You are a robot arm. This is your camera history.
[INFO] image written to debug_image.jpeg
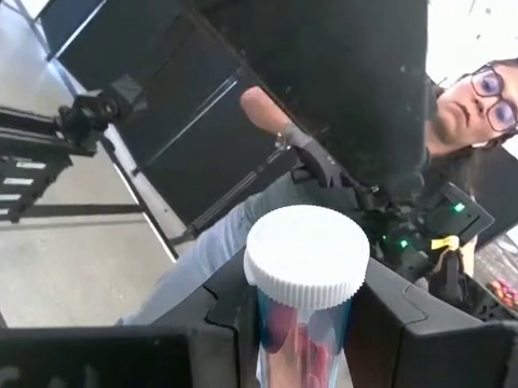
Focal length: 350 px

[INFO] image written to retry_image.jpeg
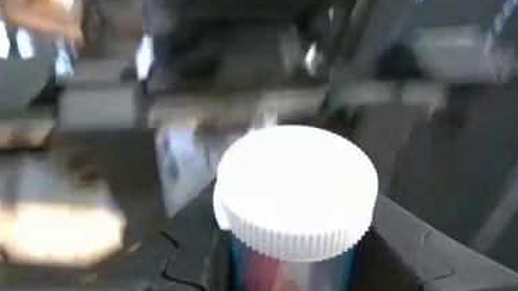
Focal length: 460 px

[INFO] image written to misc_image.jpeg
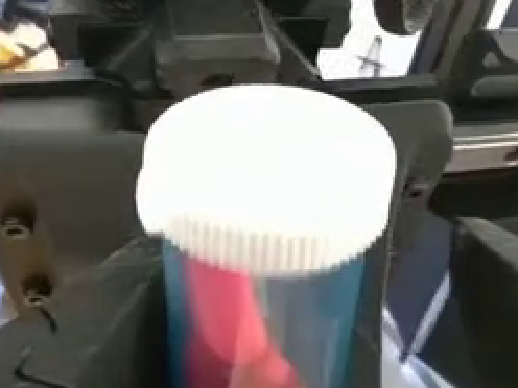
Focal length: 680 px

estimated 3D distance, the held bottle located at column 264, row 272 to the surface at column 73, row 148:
0.06 m
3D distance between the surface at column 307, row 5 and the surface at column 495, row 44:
0.04 m
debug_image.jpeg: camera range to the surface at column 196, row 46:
2.19 m
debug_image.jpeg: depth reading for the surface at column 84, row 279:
1.49 m
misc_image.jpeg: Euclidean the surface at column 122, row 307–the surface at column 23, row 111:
0.06 m
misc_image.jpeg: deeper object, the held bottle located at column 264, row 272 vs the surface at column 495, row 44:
the surface at column 495, row 44
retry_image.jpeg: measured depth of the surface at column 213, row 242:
0.07 m
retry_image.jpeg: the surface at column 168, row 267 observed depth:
0.06 m
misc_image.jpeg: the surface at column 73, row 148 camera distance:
0.11 m
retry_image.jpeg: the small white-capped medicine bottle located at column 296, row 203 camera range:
0.07 m
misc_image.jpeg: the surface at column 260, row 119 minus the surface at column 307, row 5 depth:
-0.06 m
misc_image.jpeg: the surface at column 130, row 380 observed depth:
0.08 m
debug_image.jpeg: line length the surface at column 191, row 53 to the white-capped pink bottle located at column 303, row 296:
2.36 m
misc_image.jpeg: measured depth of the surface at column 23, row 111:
0.12 m
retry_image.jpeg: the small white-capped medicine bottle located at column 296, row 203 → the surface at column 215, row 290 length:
0.02 m
